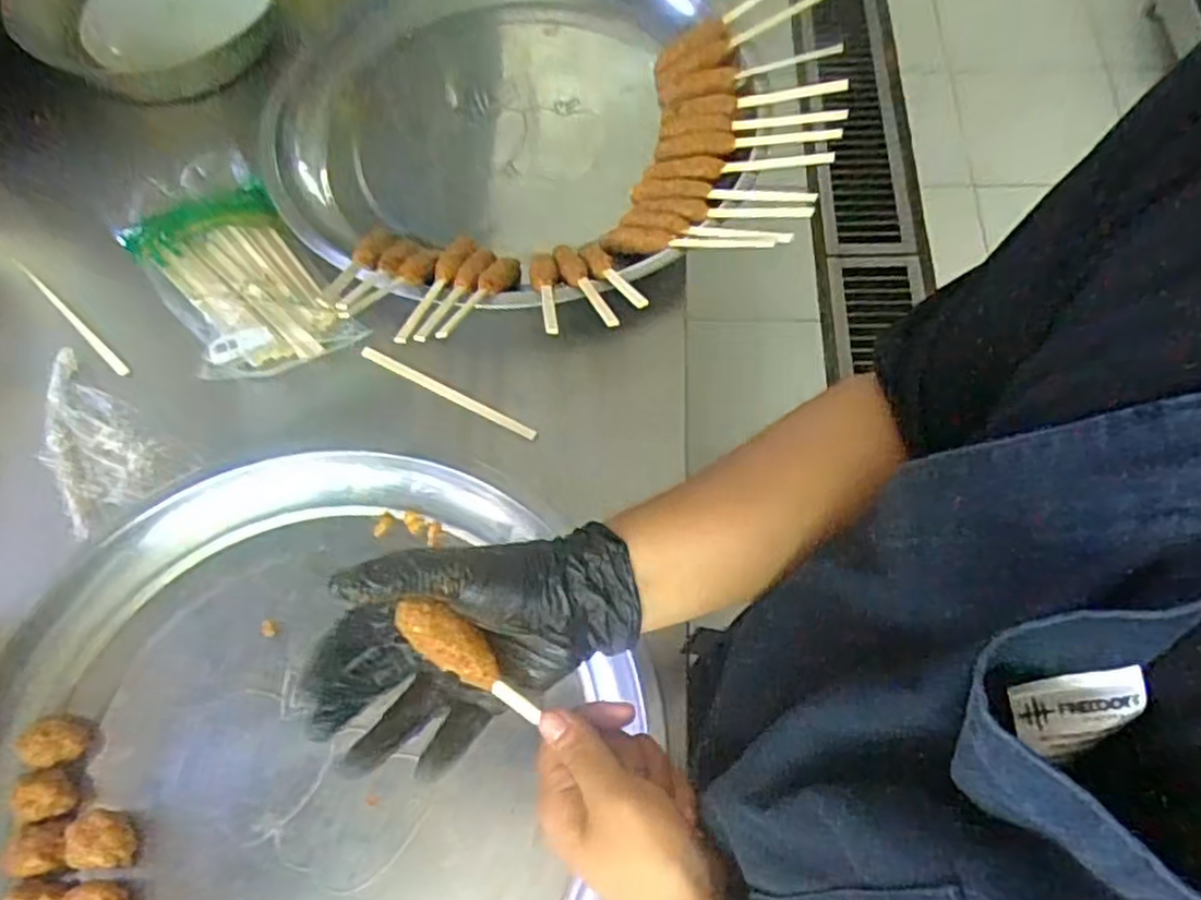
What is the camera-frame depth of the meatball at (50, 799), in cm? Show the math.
Edges: (11, 797), (82, 797)
Actual size parallel to the image plane ~ 4.8 cm
Size in pixels = 82 - 11 = 71 px
Focal length ~ 750 px
Distance from the camera = focal length * actual size / size in pixels = 750 * 4.8 / 71 = 50.7 cm
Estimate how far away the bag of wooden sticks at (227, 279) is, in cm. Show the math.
Edges: (149, 181), (285, 369)
Actual size parallel to the image plane ~ 21.2 cm
Size in pixels = sqrt((285 - 149)**2 + (369 - 181)**2) = 232 px
Distance from the camera = focal length * actual size / size in pixels = 750 * 21.2 / 232 = 68.5 cm
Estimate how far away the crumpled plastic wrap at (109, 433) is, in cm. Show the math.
Edges: (54, 357), (187, 475)
Actual size parallel to the image plane ~ 15.1 cm
Size in pixels = sqrt((187 - 54)**2 + (475 - 357)**2) = 178 px
Distance from the camera = focal length * actual size / size in pixels = 750 * 15.1 / 178 = 63.6 cm
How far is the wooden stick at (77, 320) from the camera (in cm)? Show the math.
Edges: (15, 261), (129, 377)
Actual size parallel to the image plane ~ 14.8 cm
Size in pixels = sqrt((129 - 15)**2 + (377 - 261)**2) = 163 px
Distance from the camera = focal length * actual size / size in pixels = 750 * 14.8 / 163 = 68.1 cm
